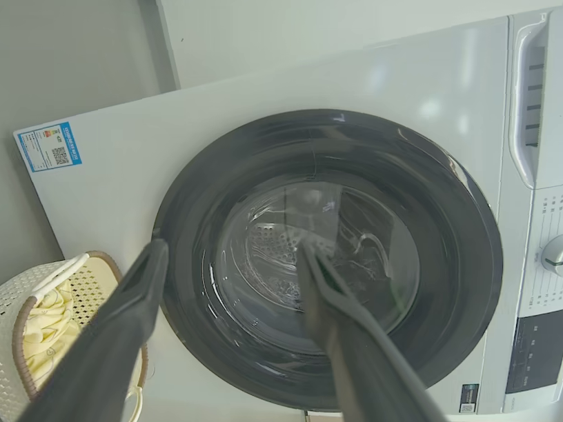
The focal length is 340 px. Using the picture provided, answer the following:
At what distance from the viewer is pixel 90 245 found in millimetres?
503

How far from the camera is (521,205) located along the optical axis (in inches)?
17.89

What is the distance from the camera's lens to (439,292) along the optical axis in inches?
18.62

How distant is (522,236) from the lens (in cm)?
47.0

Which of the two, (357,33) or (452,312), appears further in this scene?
(357,33)

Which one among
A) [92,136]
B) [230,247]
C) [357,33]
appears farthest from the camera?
[357,33]

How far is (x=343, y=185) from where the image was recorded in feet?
1.45

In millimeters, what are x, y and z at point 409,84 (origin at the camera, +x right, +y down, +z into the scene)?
(144, -144, 407)

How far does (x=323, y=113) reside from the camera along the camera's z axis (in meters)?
0.41

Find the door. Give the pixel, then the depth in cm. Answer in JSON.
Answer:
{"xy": [451, 237], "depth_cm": 44.5}

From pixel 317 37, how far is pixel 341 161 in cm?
66.9

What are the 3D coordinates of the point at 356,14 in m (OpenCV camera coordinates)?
(0.198, -0.525, 0.923)

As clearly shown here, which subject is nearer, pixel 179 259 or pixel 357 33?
pixel 179 259

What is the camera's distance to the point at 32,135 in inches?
17.52

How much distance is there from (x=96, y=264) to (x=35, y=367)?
163 millimetres

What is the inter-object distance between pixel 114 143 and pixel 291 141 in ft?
0.81

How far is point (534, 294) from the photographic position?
506 millimetres

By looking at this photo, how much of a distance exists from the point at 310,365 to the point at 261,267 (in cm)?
17.2
